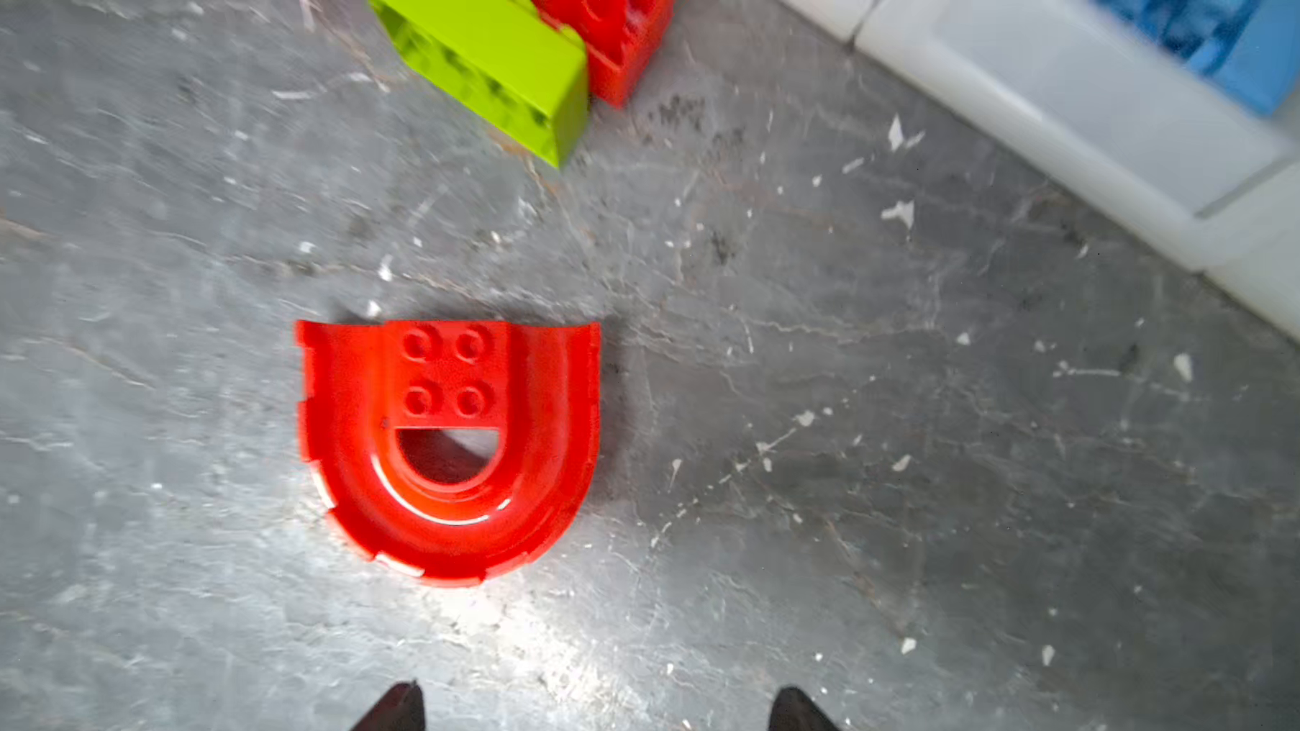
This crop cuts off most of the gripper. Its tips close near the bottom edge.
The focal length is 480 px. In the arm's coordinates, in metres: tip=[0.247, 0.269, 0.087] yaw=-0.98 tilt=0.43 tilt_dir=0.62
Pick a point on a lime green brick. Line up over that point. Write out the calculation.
Lime green brick: pixel (480, 46)
Spot straight below the gripper: (596, 572)
Error right in the image ≈ -0.031 m
Error up in the image ≈ 0.150 m
Image right, in the arm's axes = (cos(yaw), sin(yaw)) = (cos(-0.98), sin(-0.98)) = (0.557, -0.830)
Image up, in the arm's axes = (-sin(yaw), cos(yaw)) = (0.830, 0.557)
Move = error right × image right + error up × image up = -0.031 × (0.557, -0.830) + 0.150 × (0.830, 0.557) = (0.107, 0.109) m
Target = tip + move = (0.247, 0.269) + (0.107, 0.109) = (0.354, 0.378) m
Distance to move = √(0.107² + 0.109²) = 0.153 m
Lined up before the move (within 0.02 m)? 0.153 ≥ 0.02, so no
